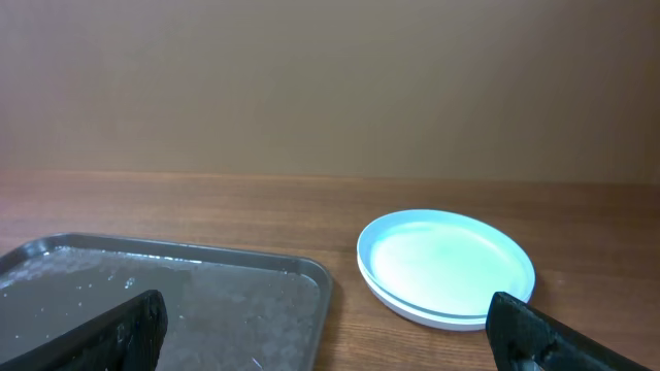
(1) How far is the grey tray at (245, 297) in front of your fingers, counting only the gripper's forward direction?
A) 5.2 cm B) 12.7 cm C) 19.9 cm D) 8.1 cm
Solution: C
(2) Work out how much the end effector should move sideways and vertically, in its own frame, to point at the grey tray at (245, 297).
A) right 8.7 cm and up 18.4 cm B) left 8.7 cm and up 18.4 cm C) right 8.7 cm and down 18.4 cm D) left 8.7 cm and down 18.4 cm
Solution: D
